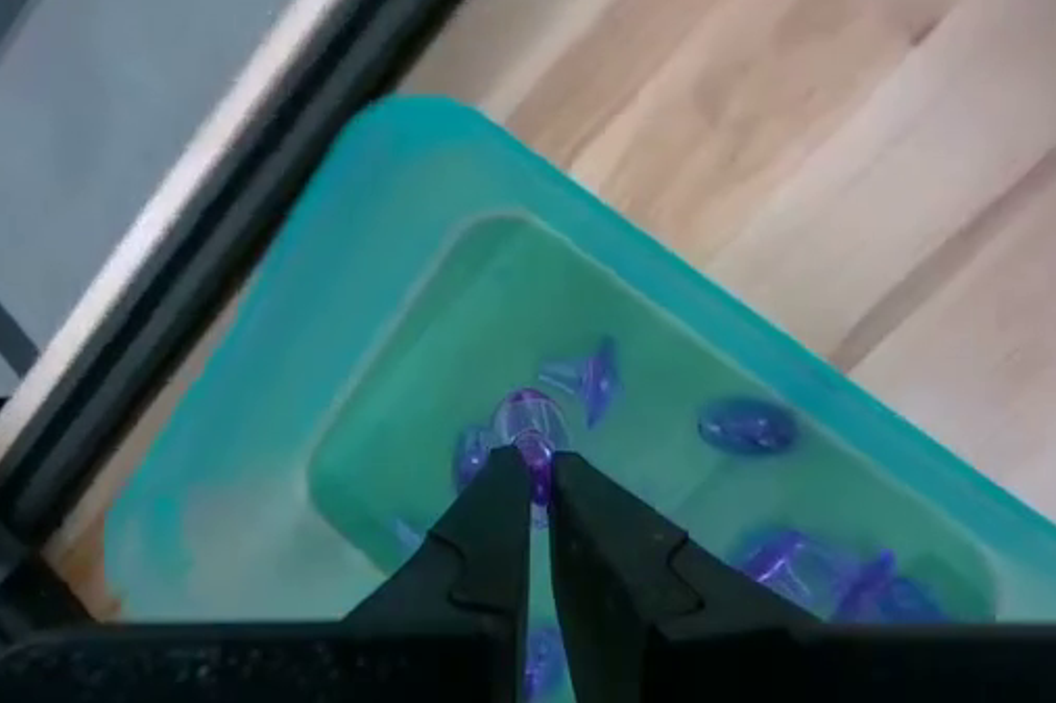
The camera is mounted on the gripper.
Quick question, how long is the purple trinket @ (x=748, y=426)? Answer in a sentence. -> That's around 2.4 centimetres.
Would you mind estimating how wide the purple trinket @ (x=748, y=426) is? Tell me briefly. -> Probably around 1.5 centimetres.
